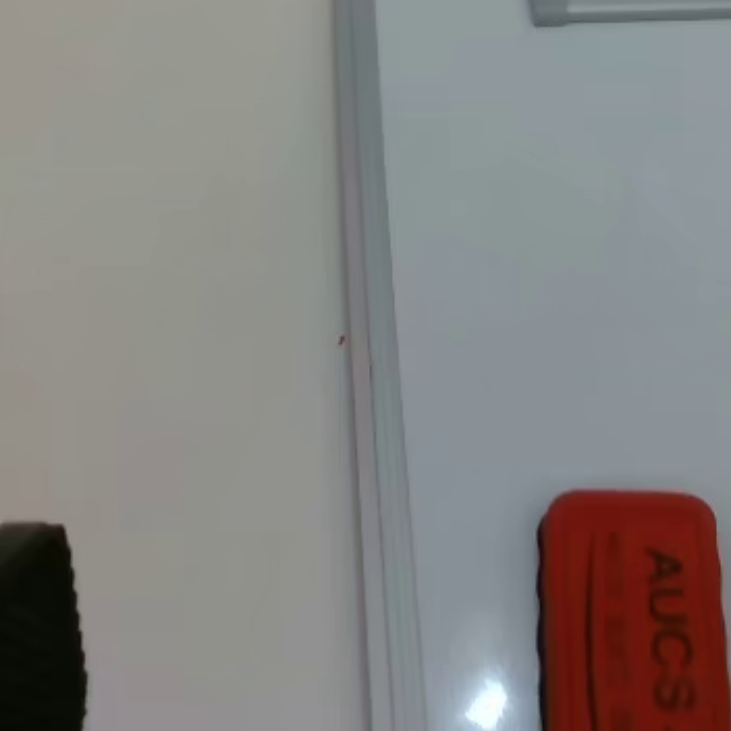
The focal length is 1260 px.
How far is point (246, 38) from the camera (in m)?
0.458
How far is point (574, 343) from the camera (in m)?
0.406
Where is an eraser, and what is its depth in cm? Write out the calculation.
Pixel: (636, 609)
Edges: (540, 610), (721, 610)
Apparent span = 721 - 540 = 181 px
Real span ≈ 4.9 cm
Depth = focal length * real span / apparent span = 1260 * 4.9 / 181 = 34.1 cm
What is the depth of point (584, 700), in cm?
32.8
